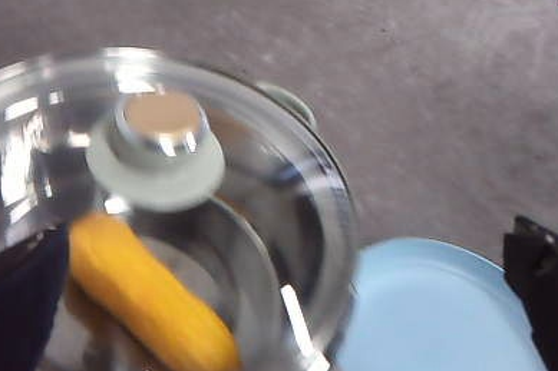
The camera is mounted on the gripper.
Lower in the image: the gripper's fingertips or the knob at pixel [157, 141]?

The gripper's fingertips.

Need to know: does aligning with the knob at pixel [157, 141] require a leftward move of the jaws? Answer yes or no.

Yes.

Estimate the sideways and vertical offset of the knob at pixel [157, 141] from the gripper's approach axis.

Left 64 mm and down 53 mm.

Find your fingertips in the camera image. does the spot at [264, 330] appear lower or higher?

Lower.

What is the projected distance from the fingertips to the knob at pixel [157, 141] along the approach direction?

175 mm.

